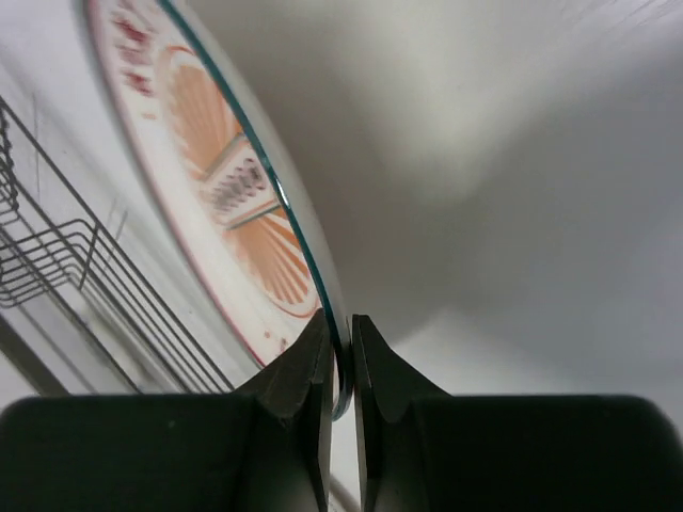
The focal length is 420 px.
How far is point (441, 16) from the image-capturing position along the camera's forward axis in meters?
0.115

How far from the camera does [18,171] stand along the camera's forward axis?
1.418ft

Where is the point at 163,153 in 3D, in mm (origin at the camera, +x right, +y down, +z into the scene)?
(-98, -57, 220)

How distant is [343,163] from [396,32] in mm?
53

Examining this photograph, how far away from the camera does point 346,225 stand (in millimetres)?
183

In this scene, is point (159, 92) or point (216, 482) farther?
point (159, 92)

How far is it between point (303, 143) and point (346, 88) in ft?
0.112

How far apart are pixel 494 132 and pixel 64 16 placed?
24.7 centimetres

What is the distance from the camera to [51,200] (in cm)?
41.9

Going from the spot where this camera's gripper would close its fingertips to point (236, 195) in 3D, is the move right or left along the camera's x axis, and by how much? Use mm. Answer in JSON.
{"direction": "left", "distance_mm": 48}

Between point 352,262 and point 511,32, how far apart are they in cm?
11.3

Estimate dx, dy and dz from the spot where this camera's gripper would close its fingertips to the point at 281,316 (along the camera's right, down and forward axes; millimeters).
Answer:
(-32, 7, 67)

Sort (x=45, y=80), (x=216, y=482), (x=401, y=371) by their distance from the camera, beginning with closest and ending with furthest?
(x=216, y=482) < (x=401, y=371) < (x=45, y=80)

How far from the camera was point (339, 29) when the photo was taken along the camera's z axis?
0.445ft

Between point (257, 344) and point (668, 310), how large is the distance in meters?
0.198

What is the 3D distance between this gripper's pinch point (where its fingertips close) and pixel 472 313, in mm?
55

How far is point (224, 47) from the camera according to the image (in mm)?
170

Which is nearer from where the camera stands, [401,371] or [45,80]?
[401,371]

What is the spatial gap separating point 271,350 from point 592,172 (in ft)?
0.600

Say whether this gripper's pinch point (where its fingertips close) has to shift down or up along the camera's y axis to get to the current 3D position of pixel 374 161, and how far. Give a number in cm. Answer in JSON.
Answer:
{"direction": "up", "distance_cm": 5.9}

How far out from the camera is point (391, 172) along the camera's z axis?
154mm

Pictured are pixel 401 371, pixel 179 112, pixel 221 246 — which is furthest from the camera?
pixel 221 246

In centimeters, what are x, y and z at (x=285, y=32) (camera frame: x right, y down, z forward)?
(-2.3, -8.2, 14.9)

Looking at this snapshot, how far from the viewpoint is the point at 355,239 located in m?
0.184

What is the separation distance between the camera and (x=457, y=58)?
11.8 cm

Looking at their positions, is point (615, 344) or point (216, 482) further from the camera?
point (615, 344)

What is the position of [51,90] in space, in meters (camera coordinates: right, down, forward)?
(-0.207, -0.119, 0.289)
